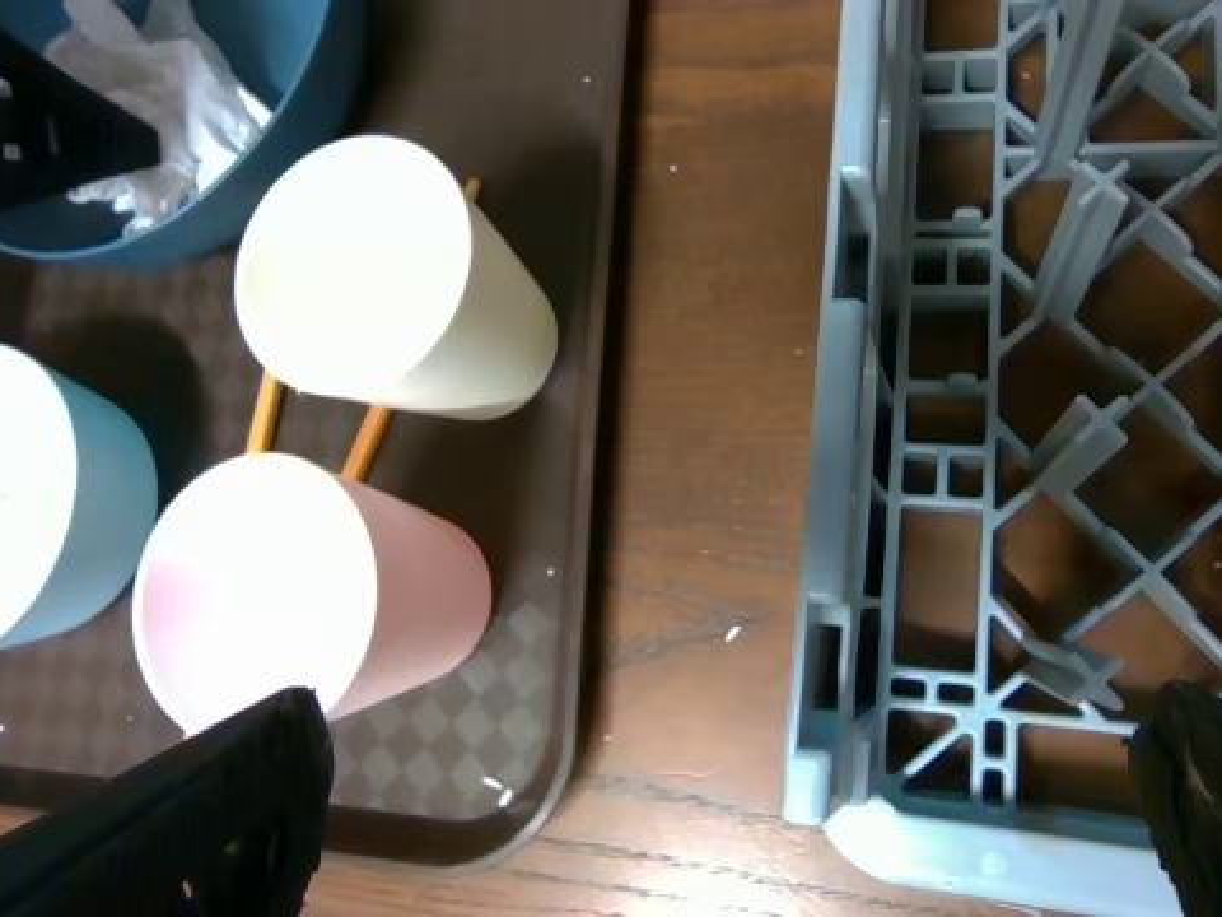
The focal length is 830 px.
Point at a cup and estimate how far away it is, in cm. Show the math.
Location: (390, 301)
Opposite edges: (285, 381), (487, 222)
Apparent size = √((487 − 285)² + (381 − 222)²) = 257 px
True size ≈ 7.0 cm
Depth = focal length × true size / apparent size = 830 × 7.0 / 257 = 22.6 cm
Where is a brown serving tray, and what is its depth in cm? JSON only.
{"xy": [492, 75], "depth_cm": 32.9}
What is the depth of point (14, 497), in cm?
33.7
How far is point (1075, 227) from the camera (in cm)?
18.8
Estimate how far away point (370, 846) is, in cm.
27.6
